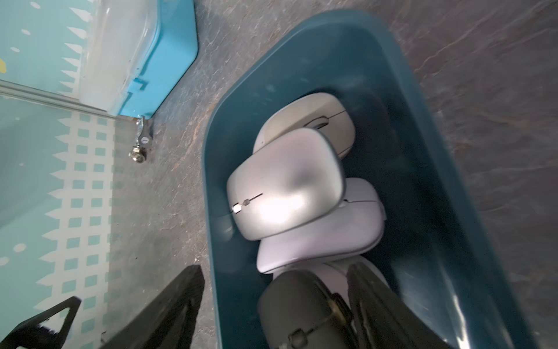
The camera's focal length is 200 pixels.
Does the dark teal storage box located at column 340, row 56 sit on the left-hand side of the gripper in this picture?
Nope
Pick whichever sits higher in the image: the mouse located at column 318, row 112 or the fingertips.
The mouse located at column 318, row 112
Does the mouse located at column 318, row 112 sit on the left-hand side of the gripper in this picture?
Nope
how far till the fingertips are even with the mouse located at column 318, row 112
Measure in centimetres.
9.1 centimetres
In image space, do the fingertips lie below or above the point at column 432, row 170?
Below
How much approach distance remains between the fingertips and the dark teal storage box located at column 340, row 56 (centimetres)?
9.1 centimetres
